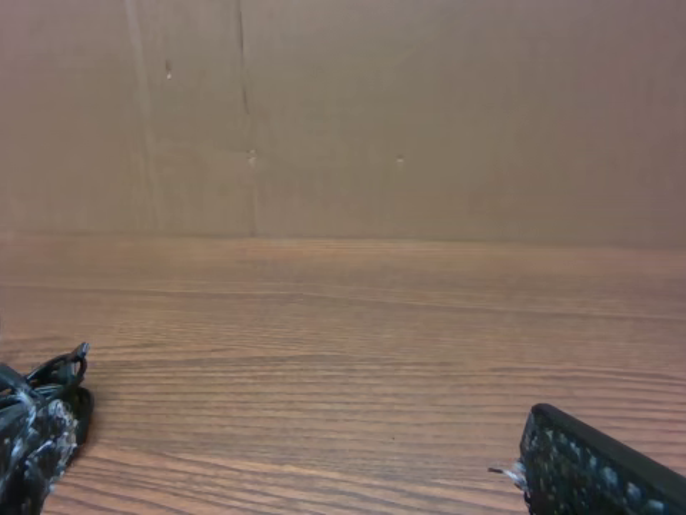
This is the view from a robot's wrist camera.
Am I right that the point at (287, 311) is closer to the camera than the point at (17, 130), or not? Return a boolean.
true
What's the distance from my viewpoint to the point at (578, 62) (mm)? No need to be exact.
530mm
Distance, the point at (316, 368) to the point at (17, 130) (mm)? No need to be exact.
556mm
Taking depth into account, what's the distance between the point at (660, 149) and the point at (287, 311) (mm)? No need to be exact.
466mm
